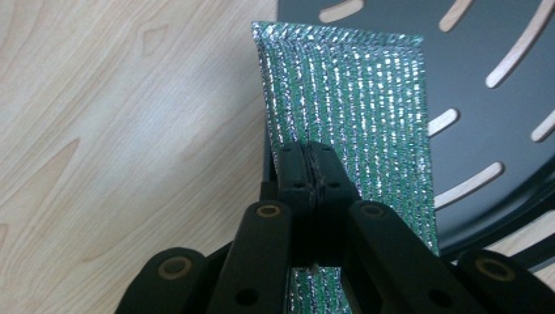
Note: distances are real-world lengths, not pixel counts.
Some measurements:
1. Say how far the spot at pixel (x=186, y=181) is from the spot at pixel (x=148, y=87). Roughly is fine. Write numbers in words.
Six centimetres
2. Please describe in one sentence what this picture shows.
A black two-fingered gripper is positioned over a shiny, ribbed green and silver rectangular item that lies partly over a dark grey slotted object on a light wood-grain surface.
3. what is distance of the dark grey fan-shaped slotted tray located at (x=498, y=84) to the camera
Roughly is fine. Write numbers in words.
Sixteen centimetres
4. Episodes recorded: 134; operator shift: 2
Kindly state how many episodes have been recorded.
134 episodes
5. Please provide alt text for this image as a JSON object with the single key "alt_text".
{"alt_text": "Black gripper fingers over a glittery green and silver ribbed pad, beside a dark grey slotted object on a light wood-grain surface"}
